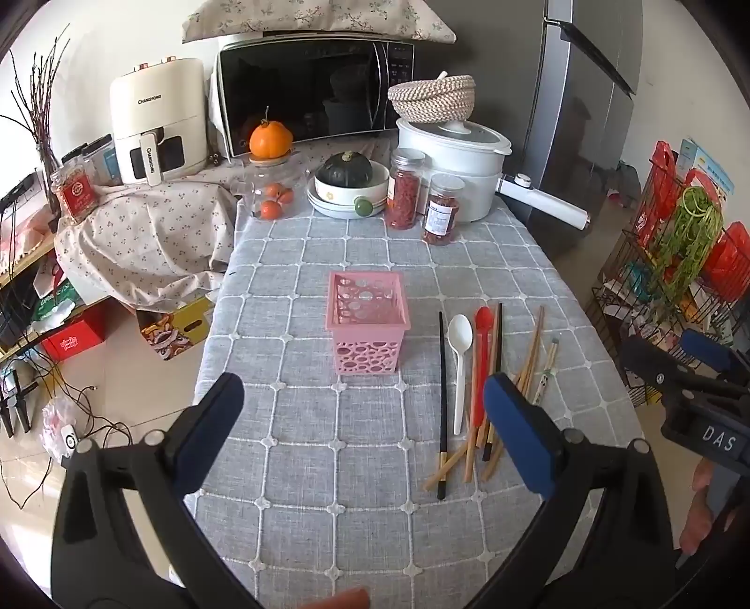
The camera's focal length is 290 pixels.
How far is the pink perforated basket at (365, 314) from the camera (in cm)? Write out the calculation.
Actual size ≈ 11.3 cm
Edges: (368, 271), (368, 373)
Apparent size = 373 − 271 = 102 px
Distance = focal length × actual size / apparent size = 290 × 11.3 / 102 = 32.1 cm
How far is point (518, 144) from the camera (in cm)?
56.5
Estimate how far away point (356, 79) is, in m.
0.52
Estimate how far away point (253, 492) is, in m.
0.22
